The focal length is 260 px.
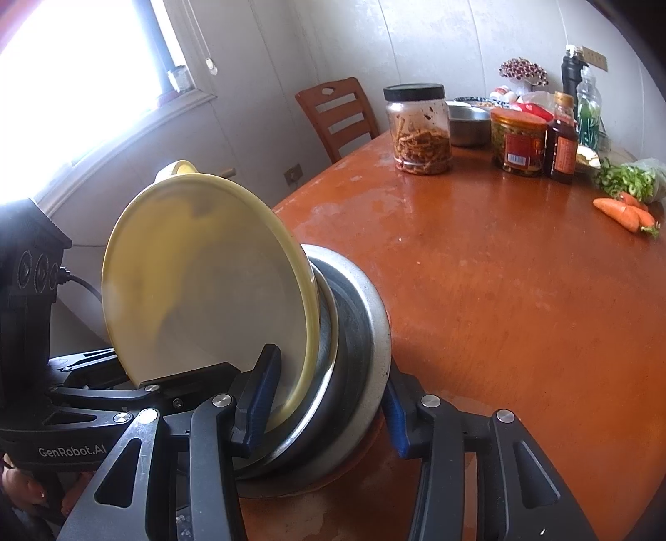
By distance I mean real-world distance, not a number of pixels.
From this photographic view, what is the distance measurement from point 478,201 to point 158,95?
109.0 cm

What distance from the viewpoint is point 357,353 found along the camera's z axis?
0.107 m

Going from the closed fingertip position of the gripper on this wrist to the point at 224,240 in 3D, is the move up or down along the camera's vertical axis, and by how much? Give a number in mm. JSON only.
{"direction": "up", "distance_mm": 57}

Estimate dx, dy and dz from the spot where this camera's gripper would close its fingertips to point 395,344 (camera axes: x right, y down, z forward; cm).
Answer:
(4.9, 0.8, 5.5)

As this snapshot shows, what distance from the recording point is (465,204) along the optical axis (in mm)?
277

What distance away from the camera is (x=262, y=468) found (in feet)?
0.262

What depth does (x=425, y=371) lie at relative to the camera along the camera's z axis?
0.536ft

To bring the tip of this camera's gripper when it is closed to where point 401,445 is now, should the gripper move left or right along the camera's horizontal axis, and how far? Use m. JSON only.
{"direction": "right", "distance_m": 0.021}

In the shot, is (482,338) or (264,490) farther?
(482,338)

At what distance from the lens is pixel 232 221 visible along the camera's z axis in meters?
0.106

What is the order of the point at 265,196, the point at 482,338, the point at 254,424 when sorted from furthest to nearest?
1. the point at 265,196
2. the point at 482,338
3. the point at 254,424

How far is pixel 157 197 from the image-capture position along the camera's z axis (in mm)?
90

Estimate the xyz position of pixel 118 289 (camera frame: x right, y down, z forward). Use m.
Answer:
(-0.107, 0.002, 0.099)

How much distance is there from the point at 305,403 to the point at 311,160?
55.21 inches

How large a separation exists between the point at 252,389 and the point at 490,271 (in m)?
0.218

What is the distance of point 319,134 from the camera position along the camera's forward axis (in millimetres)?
945

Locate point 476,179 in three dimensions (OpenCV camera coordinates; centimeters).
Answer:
(21.8, -15.6, 31.1)

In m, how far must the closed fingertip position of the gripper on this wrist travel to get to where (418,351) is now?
0.080

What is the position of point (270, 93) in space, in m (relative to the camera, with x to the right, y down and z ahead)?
(-0.268, -0.895, 0.936)

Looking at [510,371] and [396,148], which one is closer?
[510,371]

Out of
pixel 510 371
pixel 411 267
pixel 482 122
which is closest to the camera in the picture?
pixel 510 371

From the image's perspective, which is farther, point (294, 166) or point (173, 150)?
point (294, 166)

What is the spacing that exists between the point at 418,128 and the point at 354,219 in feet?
0.554

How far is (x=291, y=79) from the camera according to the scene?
0.982m

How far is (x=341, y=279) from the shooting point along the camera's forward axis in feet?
0.447

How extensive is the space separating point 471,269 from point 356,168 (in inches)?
11.66

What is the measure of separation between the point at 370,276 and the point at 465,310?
9.2 centimetres
